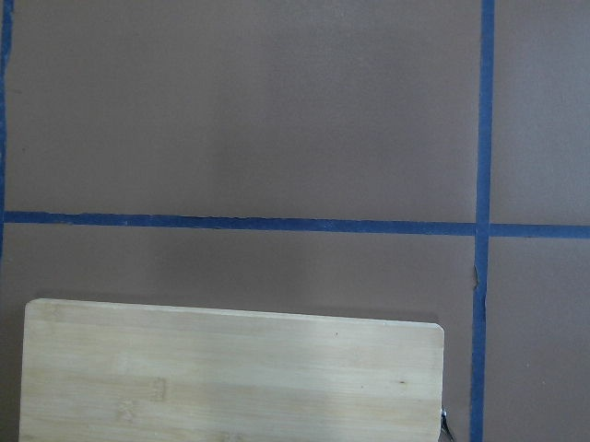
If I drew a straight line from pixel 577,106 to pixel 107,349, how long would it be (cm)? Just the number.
42

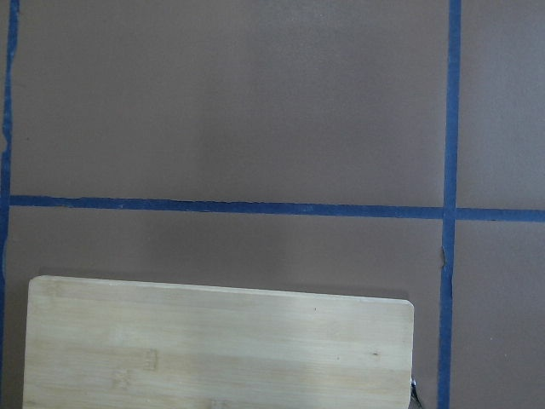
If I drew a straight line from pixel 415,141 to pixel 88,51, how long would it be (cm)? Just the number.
31

